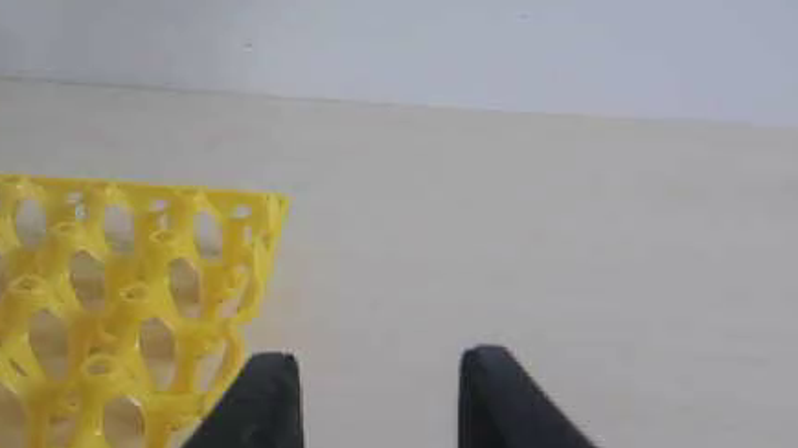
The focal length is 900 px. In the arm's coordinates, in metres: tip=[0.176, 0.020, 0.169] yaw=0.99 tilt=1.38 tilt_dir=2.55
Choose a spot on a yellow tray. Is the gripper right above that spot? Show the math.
Yellow tray: pixel (57, 311)
Spot straight below the gripper: below the image
Gap right in the image ≈ -0.122 m
Gap up in the image ≈ 0.220 m
Image right, in the arm's axes = (cos(yaw), sin(yaw)) = (cos(0.99), sin(0.99)) = (0.549, 0.836)
Image up, in the arm's axes = (-sin(yaw), cos(yaw)) = (-0.836, 0.549)
Move = gap right × image right + gap up × image up = -0.122 × (0.549, 0.836) + 0.220 × (-0.836, 0.549) = (-0.251, 0.019) m
Goal = tip + move = (0.176, 0.020) + (-0.251, 0.019) = (-0.075, 0.039) m
Length of the move = √((-0.251)² + 0.019²) = 0.252 m
Lined up (within 0.02 m)? 0.252 ≥ 0.02, so no
